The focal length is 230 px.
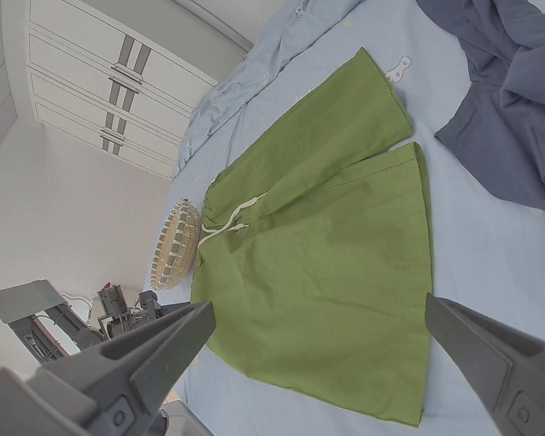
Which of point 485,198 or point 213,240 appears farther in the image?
point 213,240

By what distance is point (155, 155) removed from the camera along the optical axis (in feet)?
6.953

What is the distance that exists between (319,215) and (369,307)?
119 millimetres

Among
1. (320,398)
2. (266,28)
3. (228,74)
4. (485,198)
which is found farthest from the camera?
(228,74)

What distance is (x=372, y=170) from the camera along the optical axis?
236mm

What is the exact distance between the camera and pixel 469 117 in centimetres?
16.1

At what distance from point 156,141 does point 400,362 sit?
2235 millimetres

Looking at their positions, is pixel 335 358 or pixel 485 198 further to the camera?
pixel 335 358

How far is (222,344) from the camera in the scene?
0.346 m

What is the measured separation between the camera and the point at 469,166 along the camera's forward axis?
15.6cm

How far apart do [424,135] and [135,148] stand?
7.950ft

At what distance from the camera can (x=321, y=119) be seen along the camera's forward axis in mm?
345

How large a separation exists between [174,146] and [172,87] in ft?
2.228

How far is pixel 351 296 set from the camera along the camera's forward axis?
224 mm

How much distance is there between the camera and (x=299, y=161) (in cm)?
34.7

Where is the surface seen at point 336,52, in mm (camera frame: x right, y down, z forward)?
(124, -349, 395)

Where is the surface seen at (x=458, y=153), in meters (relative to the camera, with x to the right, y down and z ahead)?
(0.175, -0.058, 0.166)

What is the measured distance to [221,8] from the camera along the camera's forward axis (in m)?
1.215

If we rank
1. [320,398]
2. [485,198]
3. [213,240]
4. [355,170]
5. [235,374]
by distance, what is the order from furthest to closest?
1. [213,240]
2. [235,374]
3. [355,170]
4. [320,398]
5. [485,198]

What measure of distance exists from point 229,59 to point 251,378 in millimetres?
1720

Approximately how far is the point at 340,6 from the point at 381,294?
2.093 feet

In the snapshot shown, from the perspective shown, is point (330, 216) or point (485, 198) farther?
point (330, 216)

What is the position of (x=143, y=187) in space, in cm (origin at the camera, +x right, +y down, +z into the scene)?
(-158.8, -34.1, 267.7)
